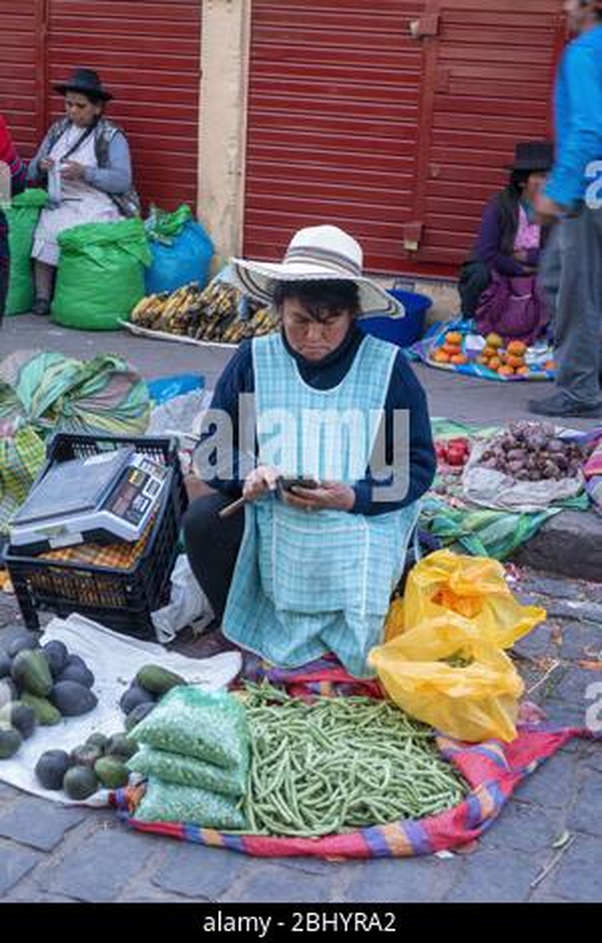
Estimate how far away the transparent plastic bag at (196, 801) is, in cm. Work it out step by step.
Edge pixels: (141, 798), (246, 825)
Actual size ≈ 25.7 cm
Size in the image = sqrt((246 - 141)^2 + (825 - 798)^2) = 108 px
Focal length ≈ 1340 px
Depth = focal length * actual size / size in the image = 1340 * 25.7 / 108 = 318.9 cm
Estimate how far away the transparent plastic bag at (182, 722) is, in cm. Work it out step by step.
Edge pixels: (134, 728), (248, 761)
Actual size ≈ 28.4 cm
Size in the image = sqrt((248 - 134)^2 + (761 - 728)^2) = 119 px
Depth = focal length * actual size / size in the image = 1340 * 28.4 / 119 = 319.8 cm
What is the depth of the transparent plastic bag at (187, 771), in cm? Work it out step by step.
Edge pixels: (130, 758), (247, 785)
Actual size ≈ 28.4 cm
Size in the image = sqrt((247 - 130)^2 + (785 - 758)^2) = 120 px
Depth = focal length * actual size / size in the image = 1340 * 28.4 / 120 = 317.1 cm
